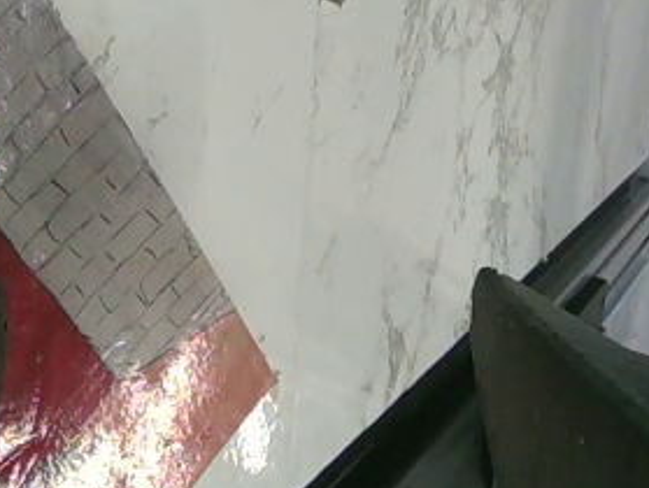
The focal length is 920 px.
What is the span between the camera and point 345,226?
27.5 cm

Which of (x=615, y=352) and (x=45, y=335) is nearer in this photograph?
(x=615, y=352)

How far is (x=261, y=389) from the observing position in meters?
0.220

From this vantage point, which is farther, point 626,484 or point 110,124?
point 110,124

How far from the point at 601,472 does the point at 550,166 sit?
378 millimetres

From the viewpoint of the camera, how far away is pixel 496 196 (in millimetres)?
396

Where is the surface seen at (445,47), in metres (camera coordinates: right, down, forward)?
(0.041, -0.067, 0.310)

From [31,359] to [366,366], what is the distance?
0.562ft

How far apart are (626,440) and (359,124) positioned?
18.4 centimetres

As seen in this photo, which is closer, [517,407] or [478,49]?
[517,407]

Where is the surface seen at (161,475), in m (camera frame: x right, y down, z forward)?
(-0.036, 0.051, 0.201)

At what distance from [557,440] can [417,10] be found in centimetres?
19.6

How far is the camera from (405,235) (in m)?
0.318

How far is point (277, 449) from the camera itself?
0.271m

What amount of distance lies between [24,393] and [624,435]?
0.107 m

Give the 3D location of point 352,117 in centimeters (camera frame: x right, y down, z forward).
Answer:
(0.8, -3.6, 26.1)

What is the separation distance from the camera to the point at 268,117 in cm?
22.2

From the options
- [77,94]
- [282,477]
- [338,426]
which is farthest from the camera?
[338,426]

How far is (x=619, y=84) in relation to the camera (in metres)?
0.559

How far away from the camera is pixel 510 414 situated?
0.130m

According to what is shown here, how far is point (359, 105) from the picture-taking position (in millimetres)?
263

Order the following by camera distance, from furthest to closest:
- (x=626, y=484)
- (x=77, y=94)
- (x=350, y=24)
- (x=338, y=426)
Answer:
(x=338, y=426), (x=350, y=24), (x=77, y=94), (x=626, y=484)

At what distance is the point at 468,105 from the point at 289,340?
0.426 feet
